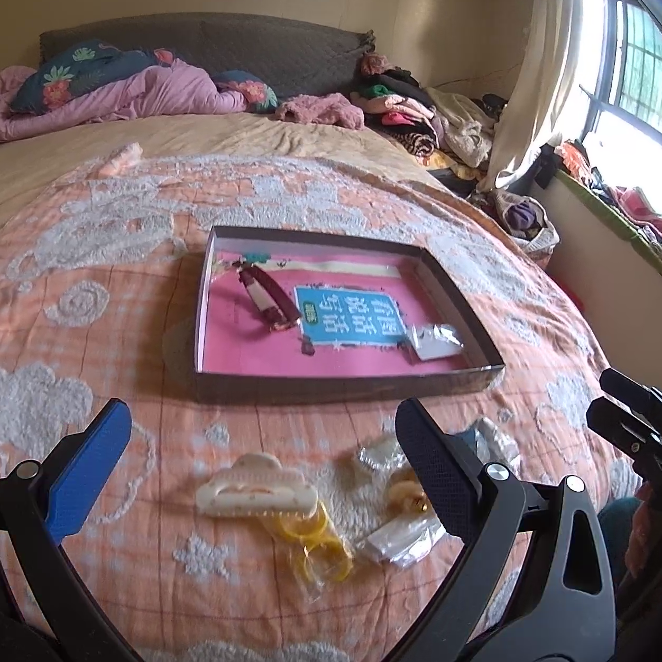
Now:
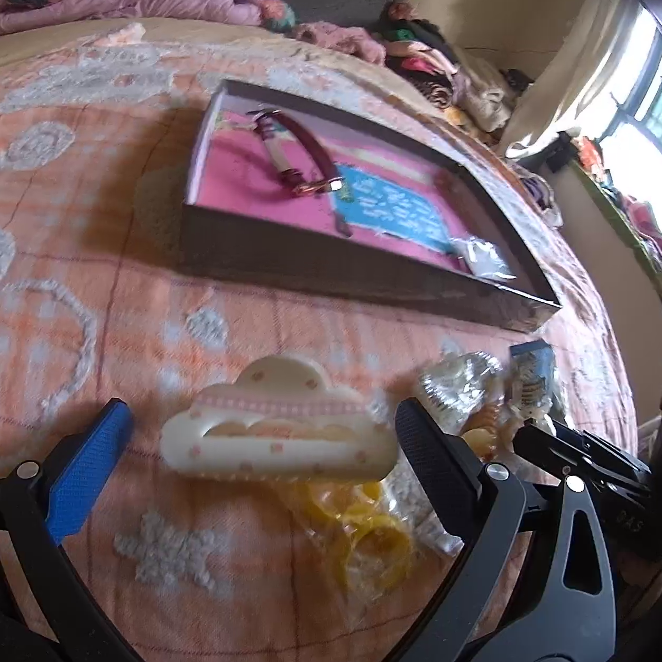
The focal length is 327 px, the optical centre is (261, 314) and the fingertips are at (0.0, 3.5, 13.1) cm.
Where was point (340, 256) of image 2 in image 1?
[290, 386]
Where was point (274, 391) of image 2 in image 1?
[251, 470]
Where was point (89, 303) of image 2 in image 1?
[148, 427]
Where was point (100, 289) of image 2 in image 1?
[153, 418]
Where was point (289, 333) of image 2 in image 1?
[267, 433]
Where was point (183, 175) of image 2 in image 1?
[192, 337]
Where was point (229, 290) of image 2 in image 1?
[229, 411]
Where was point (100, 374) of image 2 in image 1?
[160, 466]
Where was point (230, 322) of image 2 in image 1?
[230, 431]
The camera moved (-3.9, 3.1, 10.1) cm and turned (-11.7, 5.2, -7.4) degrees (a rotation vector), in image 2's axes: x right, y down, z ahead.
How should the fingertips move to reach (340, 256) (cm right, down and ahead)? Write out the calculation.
Same point in image 1: (290, 386)
Lens distortion: small
Corrected for the turn = (290, 386) rotated by (11.7, -5.2, 7.4) degrees = (255, 319)
Disparity in x = 255 - 340 = -85 px
Pixels from centre = 255 - 261 = -6 px
Depth = (focal length * move right - pixels from centre * move ahead) / disparity = (327 * (-3.9) - (-6) * 10.1) / (-85) = (-1275.3 - (-60.6)) / (-85) = -1214.7 / (-85) = 14.3 cm
Right of the camera = (x - centre x) * depth / focal length = (340 - 261) * 14.3 / 327 = 3.5 cm
Down from the camera = (y - centre y) * depth / focal length = (256 - 314) * 14.3 / 327 = -2.5 cm
Offset = (right, down, depth) - fingertips = (3.5, -2.5, 14.3) - (0.0, 3.5, 13.1) = (3.5, -6.0, 1.2) cm
Is that point where the fingertips would close? no
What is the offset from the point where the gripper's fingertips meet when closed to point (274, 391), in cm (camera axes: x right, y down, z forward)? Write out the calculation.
Same point in image 1: (251, 470)
Lens distortion: small
Corrected for the turn = (251, 470) rotated by (11.7, -5.2, 7.4) degrees = (208, 391)
Disparity in x = 208 - 274 = -66 px
Pixels from centre = 208 - 261 = -53 px
Depth = (focal length * move right - pixels from centre * move ahead) / disparity = (327 * (-3.9) - (-53) * 10.1) / (-66) = (-1275.3 - (-535.3)) / (-66) = -740 / (-66) = 11.2 cm
Right of the camera = (x - centre x) * depth / focal length = (274 - 261) * 11.2 / 327 = 0.4 cm
Down from the camera = (y - centre y) * depth / focal length = (391 - 314) * 11.2 / 327 = 2.6 cm
Offset = (right, down, depth) - fingertips = (0.4, 2.6, 11.2) - (0.0, 3.5, 13.1) = (0.4, -0.9, -1.9) cm
Is that point where the fingertips would close? maybe
